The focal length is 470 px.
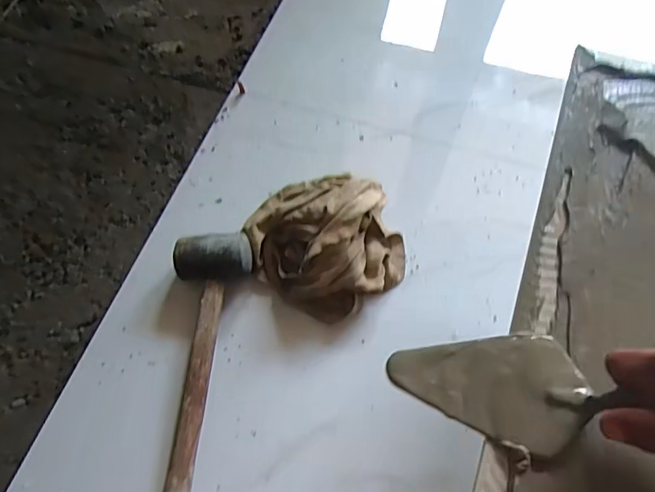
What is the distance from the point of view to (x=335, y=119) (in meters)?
0.667

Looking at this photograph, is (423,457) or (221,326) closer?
(423,457)

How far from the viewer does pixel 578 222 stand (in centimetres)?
40.0

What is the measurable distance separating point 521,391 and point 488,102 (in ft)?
1.541

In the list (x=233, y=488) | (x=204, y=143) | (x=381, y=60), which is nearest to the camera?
(x=233, y=488)

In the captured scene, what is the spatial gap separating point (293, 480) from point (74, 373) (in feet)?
0.857

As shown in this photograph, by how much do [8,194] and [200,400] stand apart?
15.06 inches

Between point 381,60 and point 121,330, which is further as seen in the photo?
point 381,60

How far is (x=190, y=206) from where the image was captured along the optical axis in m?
0.607

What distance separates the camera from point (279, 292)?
1.798ft

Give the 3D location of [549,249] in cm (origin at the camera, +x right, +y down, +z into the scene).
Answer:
(18.5, 0.3, 39.4)

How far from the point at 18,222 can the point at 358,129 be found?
45.8 cm

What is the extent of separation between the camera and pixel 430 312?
1.803 feet

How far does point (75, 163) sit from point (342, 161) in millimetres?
360

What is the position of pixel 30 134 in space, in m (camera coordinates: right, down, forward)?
(-0.422, -0.159, 0.672)

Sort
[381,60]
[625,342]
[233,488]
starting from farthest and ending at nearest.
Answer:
[381,60], [233,488], [625,342]

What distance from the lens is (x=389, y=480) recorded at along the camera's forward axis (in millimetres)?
473

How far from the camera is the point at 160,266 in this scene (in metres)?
0.565

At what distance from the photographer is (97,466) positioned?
0.473m

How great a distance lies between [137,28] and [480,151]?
591 mm

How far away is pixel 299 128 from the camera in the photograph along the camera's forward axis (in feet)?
2.179

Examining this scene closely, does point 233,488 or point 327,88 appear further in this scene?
point 327,88

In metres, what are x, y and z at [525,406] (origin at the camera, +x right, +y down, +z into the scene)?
(0.141, 0.115, 0.338)
